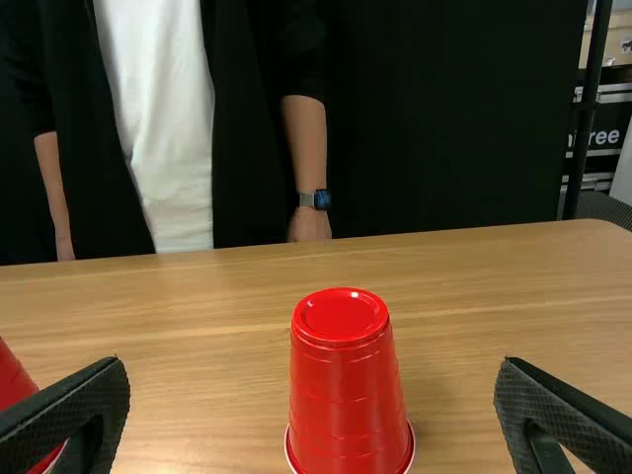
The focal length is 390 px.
The spot at pixel 530,400 — depth, in cm?
about 7.9 cm

How far into the scene is the spot at pixel 564,106, counting from the camera, in cm?
about 87.2 cm

Along the viewing direction, how far away is the spot at pixel 388,171, in cm?
about 88.0 cm

Which sits closer to the camera, the spot at pixel 551,268 or the spot at pixel 483,44, in this frame?
the spot at pixel 551,268

Between the spot at pixel 564,106 and the spot at pixel 530,400, what's the distance, in cm?
about 101.8 cm

Camera distance of the spot at pixel 249,213, in cm?
about 65.9 cm

How far does the camera sit from the spot at pixel 424,414, in cm?
about 30.5 cm

